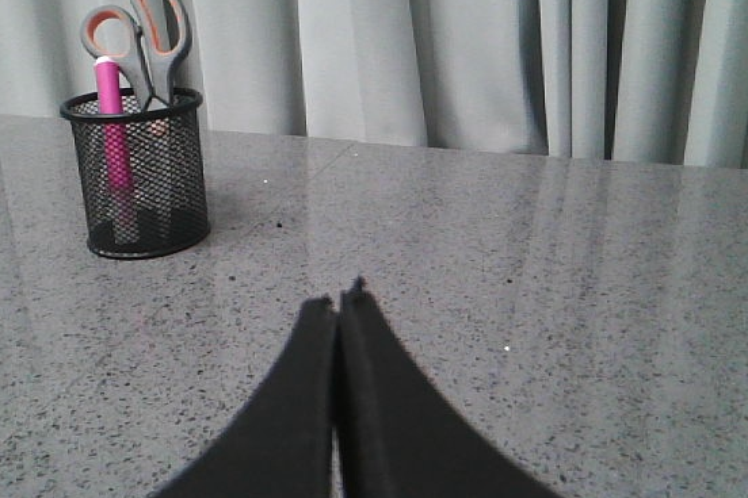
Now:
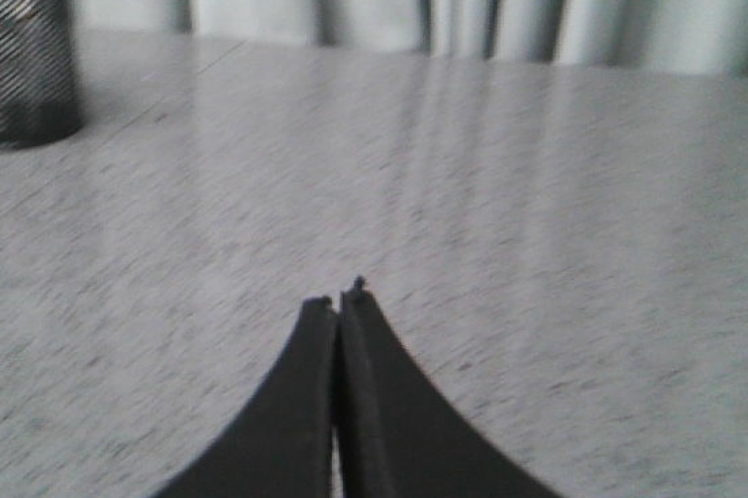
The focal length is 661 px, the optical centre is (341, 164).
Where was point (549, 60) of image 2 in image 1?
[674, 163]
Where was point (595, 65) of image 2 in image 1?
[727, 169]
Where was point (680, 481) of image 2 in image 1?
out of view
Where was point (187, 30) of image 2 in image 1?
[299, 136]
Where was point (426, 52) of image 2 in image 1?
[539, 154]
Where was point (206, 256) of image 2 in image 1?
hidden
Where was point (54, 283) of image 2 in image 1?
[187, 405]
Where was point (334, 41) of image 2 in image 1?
[442, 143]
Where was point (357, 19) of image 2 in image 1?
[465, 120]
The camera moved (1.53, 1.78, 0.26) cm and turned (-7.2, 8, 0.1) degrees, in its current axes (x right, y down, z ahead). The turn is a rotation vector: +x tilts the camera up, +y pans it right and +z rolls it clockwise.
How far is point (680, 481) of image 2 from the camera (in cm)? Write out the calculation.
Match in image 1: out of view, so can't triangulate
Depth ≈ 20.5 cm
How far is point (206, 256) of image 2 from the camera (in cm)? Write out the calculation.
Match in image 1: hidden, so can't triangulate
Depth ≈ 31.0 cm
